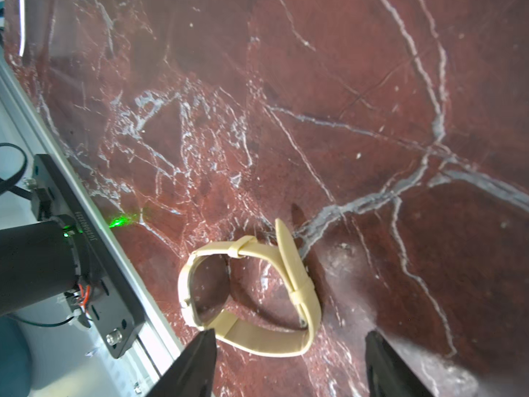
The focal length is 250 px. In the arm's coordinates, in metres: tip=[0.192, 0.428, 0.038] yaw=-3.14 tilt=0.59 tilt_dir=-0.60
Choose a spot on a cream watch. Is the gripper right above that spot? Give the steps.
Cream watch: pixel (296, 275)
Going straight down, the gripper lands at: (303, 322)
Error right in the image ≈ -0.004 m
Error up in the image ≈ 0.020 m
Image right, in the arm's axes = (cos(yaw), sin(yaw)) = (cos(-3.14), sin(-3.14)) = (-1.000, -0.002)
Image up, in the arm's axes = (-sin(yaw), cos(yaw)) = (0.002, -1.000)
Move = error right × image right + error up × image up = -0.004 × (-1.000, -0.002) + 0.020 × (0.002, -1.000) = (0.004, -0.020) m
Target = tip + move = (0.192, 0.428) + (0.004, -0.020) = (0.196, 0.408) m
Distance to move = √(0.004² + (-0.020)²) = 0.02040 m
Lined up (within 0.02 m)? 0.02040 ≥ 0.02, so no
